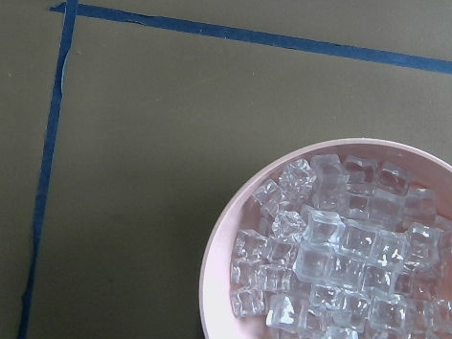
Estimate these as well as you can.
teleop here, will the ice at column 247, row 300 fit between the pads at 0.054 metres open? Yes.
